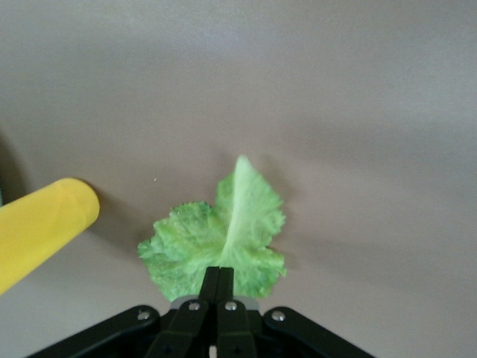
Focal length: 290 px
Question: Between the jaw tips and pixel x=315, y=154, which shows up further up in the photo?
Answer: pixel x=315, y=154

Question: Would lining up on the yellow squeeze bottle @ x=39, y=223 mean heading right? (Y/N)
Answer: N

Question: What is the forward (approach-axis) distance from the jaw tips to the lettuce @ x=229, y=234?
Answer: 2.0 in

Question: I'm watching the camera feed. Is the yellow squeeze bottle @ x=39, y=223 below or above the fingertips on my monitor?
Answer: above

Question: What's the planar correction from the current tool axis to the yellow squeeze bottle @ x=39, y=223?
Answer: 5.0 in to the left, 1.0 in up

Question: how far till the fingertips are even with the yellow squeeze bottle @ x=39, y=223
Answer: 1.5 in

